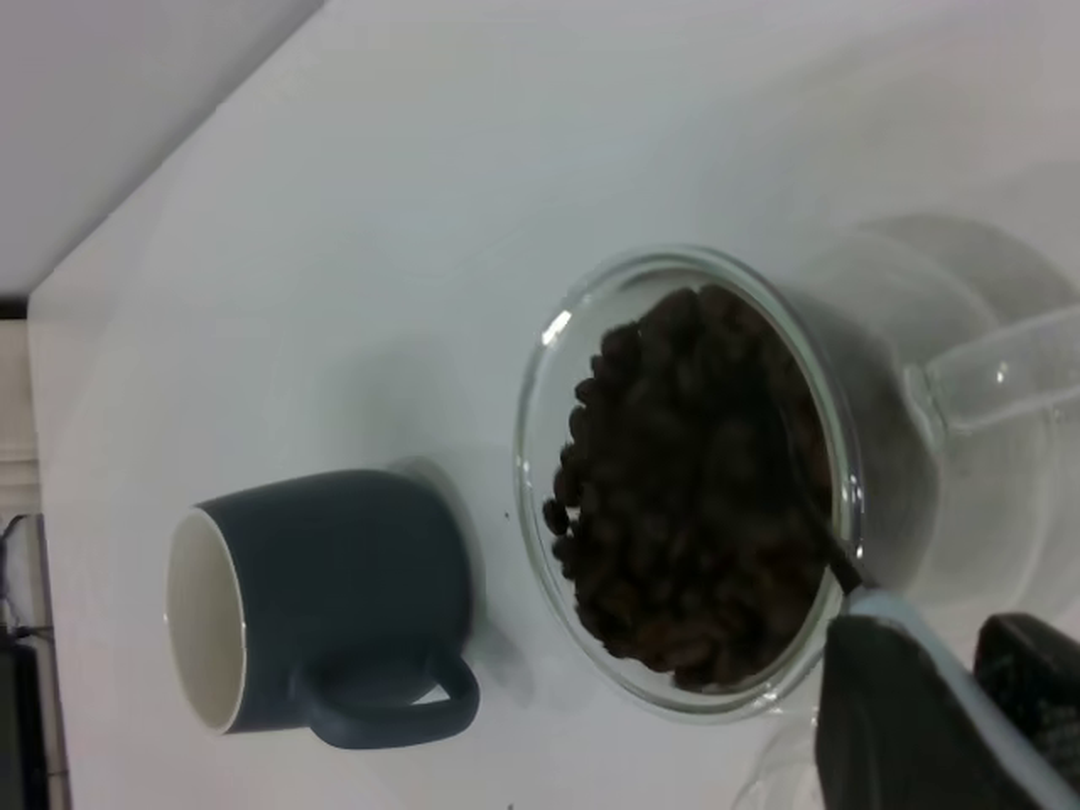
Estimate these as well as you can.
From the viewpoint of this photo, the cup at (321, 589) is 338 mm away.
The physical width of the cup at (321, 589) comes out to 112 mm.
